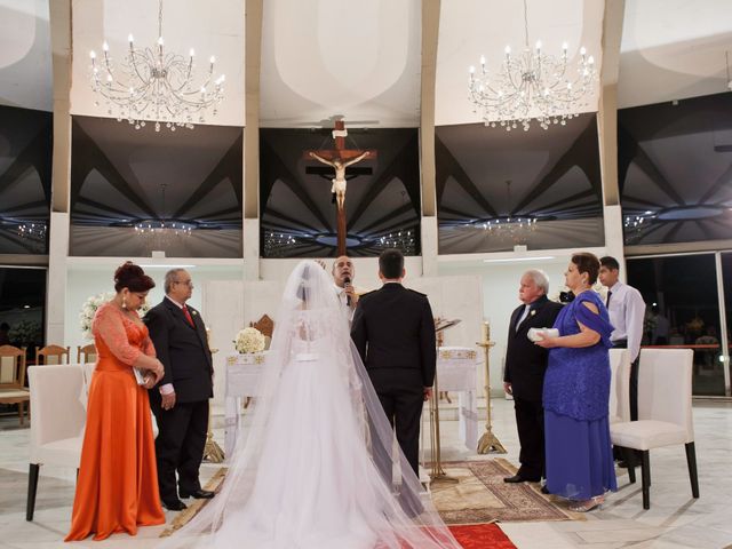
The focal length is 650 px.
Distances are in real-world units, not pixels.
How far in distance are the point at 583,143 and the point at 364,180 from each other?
3.72m

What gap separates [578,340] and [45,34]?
9.28 m

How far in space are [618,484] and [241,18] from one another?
27.6ft

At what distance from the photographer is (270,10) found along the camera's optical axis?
9992 mm

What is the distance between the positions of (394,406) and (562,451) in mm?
1133

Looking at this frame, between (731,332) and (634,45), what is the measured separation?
473 centimetres

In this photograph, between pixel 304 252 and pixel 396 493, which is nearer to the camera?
pixel 396 493

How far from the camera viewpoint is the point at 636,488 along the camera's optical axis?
4828 mm

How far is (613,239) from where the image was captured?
10453 mm

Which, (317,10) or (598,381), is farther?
(317,10)

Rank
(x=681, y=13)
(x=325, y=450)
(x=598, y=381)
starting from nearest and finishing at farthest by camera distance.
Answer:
(x=325, y=450), (x=598, y=381), (x=681, y=13)

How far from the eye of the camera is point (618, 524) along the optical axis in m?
3.90

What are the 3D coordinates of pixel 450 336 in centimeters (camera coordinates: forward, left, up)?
(1029, -132, -98)

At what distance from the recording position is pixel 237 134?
438 inches

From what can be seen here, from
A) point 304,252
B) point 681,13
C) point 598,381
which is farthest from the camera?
point 304,252

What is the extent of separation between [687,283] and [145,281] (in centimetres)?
937

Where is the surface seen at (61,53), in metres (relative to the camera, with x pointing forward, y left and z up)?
(9.59, 4.47, 3.25)

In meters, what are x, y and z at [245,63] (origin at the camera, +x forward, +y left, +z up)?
(10.29, 1.90, 3.32)

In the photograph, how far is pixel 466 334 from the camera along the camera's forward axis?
33.6ft

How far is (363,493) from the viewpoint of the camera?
3.50 meters

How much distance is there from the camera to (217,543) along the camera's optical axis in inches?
127

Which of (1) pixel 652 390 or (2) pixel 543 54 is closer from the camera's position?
(1) pixel 652 390

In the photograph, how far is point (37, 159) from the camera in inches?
410
